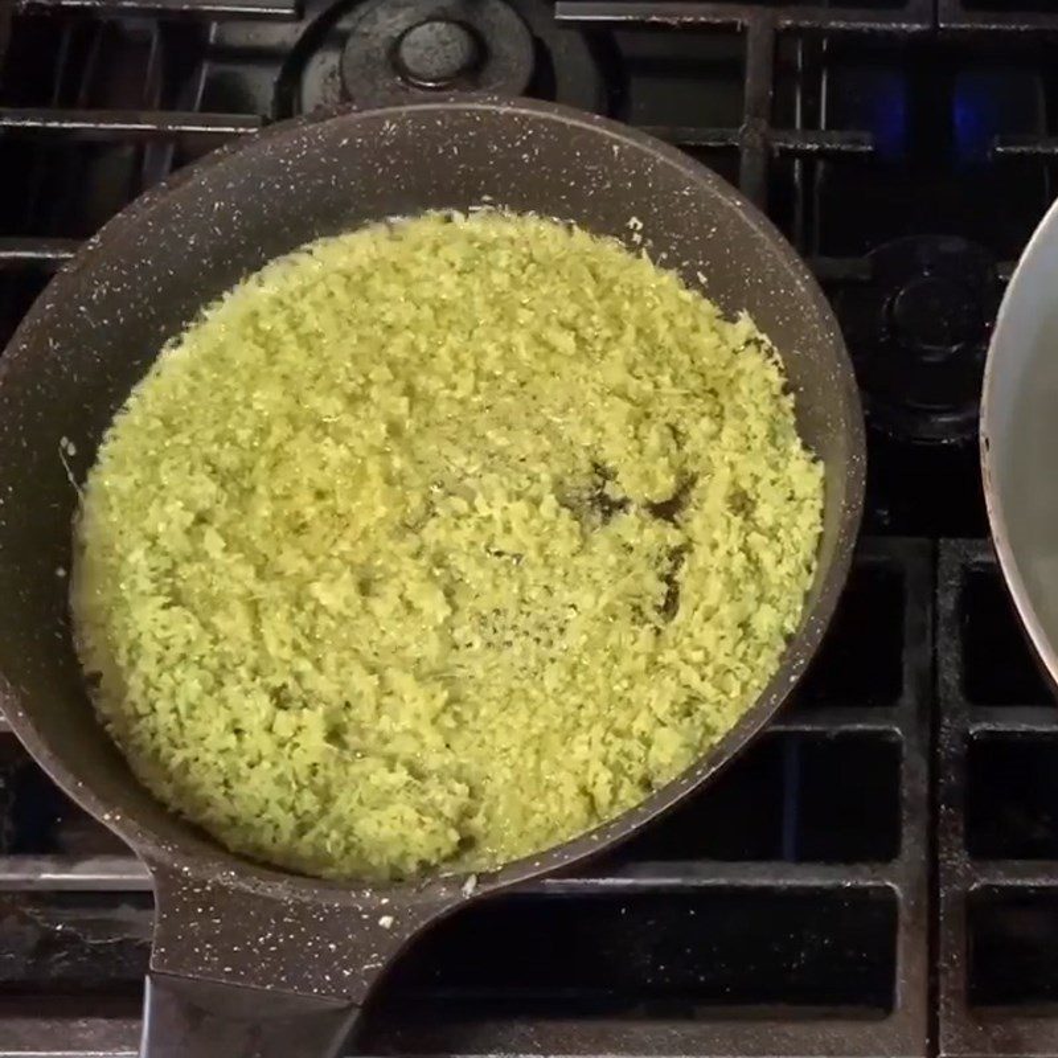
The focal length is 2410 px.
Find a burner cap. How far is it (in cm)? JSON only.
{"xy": [922, 336], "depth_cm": 88.5}
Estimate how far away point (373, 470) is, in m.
0.885
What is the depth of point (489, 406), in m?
0.902
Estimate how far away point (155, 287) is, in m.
0.922
